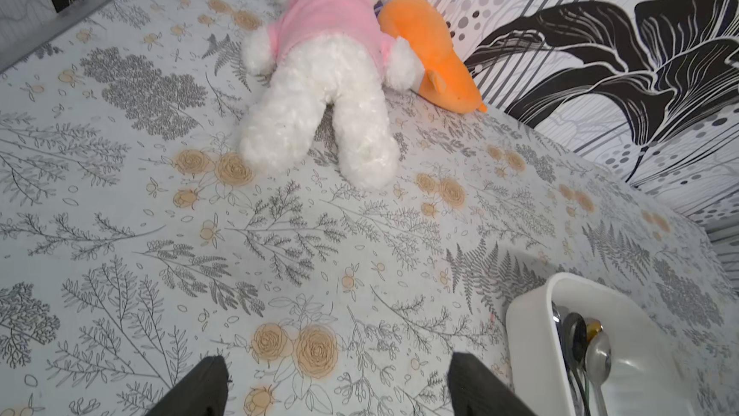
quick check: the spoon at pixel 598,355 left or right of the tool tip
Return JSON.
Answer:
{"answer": "right"}
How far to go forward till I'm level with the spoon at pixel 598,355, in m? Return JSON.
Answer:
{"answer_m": 0.151}
